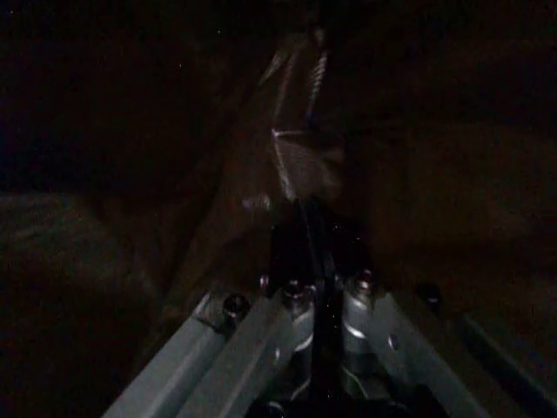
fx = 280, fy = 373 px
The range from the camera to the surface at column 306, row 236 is 0.12 m.
